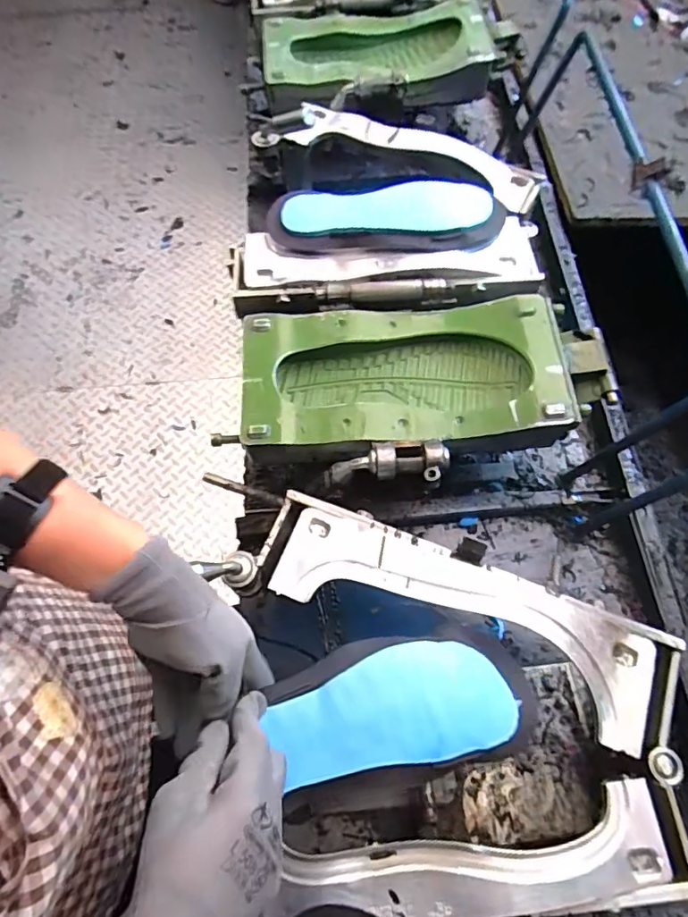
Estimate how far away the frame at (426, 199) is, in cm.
68.7
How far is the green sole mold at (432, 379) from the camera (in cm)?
58.6
